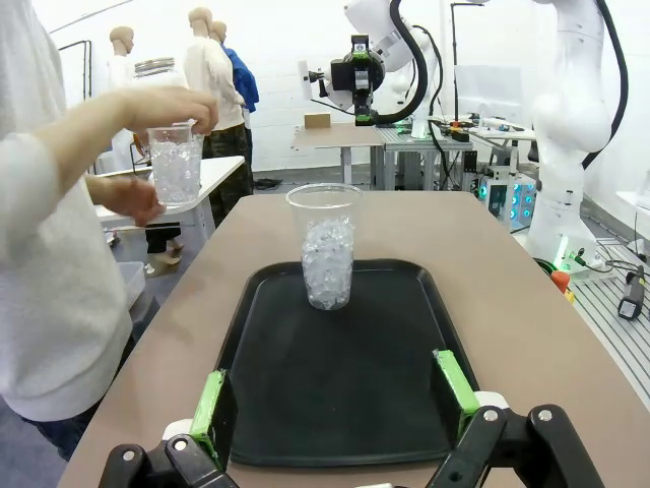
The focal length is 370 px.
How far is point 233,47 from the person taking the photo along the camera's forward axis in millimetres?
3306

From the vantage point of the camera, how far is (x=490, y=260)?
57.9 centimetres

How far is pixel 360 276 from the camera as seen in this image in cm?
54.9

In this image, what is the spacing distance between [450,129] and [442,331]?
237.6cm

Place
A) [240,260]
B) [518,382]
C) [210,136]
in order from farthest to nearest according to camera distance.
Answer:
1. [210,136]
2. [240,260]
3. [518,382]

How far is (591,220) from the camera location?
9.950 feet

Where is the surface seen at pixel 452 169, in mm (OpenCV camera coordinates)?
(844, -667, 2437)

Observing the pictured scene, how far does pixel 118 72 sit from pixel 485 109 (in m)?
2.46

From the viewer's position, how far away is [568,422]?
0.08m

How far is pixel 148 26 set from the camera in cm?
309.7

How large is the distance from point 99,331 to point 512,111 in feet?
7.92

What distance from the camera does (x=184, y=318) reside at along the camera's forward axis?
0.47 meters

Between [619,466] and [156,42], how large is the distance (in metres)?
4.53

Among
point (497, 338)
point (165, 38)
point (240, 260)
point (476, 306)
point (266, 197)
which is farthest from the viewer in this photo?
point (165, 38)

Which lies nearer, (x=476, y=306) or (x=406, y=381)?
(x=406, y=381)

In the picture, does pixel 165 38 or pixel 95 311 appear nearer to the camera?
pixel 95 311

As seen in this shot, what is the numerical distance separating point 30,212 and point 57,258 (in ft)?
0.36

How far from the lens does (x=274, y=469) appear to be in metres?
0.28

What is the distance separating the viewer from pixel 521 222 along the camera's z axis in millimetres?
2666

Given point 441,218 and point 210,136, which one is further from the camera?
point 210,136

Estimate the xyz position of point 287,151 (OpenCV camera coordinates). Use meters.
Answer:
(-0.511, -1.277, 4.035)

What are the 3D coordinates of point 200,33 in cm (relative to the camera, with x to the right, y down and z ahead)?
(-87.2, -152.2, 198.2)

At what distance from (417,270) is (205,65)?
2.08 m
